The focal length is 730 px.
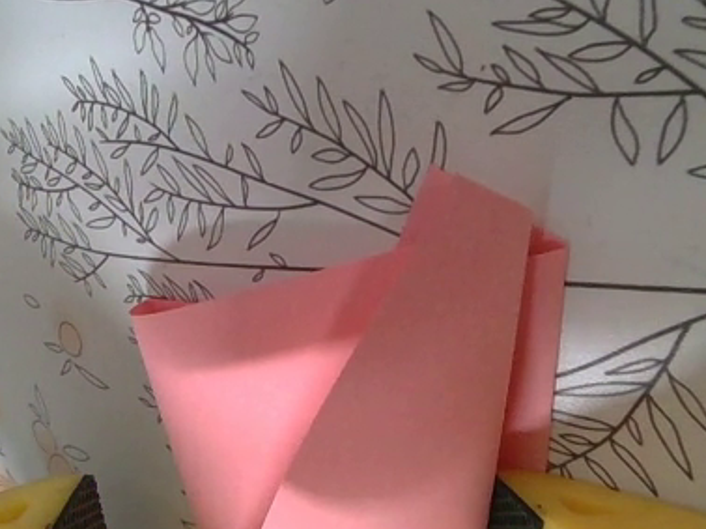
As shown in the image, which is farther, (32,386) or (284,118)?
(32,386)

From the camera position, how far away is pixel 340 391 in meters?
0.087

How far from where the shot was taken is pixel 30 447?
7.04 inches

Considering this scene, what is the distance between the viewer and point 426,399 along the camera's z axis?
0.084 metres

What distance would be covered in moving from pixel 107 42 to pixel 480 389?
8.0 cm

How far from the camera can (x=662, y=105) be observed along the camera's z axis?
0.071 m

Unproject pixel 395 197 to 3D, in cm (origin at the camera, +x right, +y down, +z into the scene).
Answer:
(0.5, -0.8, 9.1)

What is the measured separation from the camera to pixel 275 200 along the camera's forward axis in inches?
4.07

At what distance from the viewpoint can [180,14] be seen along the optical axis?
0.104 metres

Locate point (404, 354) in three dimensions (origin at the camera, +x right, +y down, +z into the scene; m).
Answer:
(0.006, 0.010, 0.084)

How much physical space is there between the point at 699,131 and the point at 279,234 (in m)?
0.056

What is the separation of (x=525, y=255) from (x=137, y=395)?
9.0 cm

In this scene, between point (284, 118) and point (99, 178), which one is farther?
point (99, 178)

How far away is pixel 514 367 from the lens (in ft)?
0.279

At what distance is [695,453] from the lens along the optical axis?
0.260 feet

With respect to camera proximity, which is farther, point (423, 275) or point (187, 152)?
point (187, 152)

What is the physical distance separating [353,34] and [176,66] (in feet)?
0.110
